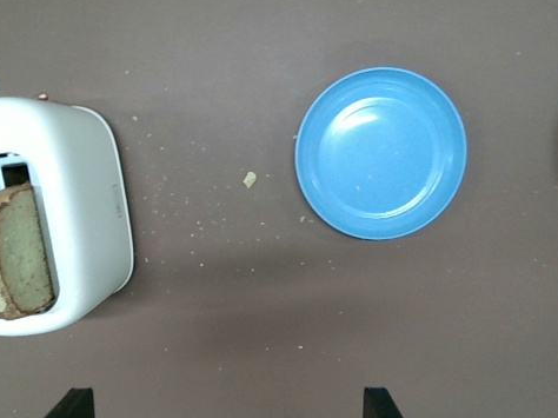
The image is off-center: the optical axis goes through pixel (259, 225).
Give the 3D coordinates of the toaster relative to the camera origin, in cm, with the axis convention x right, y down, z forward. (-22.8, -7.2, 39.9)
Can you work out the 3D position of the slice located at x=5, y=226 relative to the camera? Please use x right, y down, z forward and give the numbers in cm. (-20.2, 0.1, 36.0)
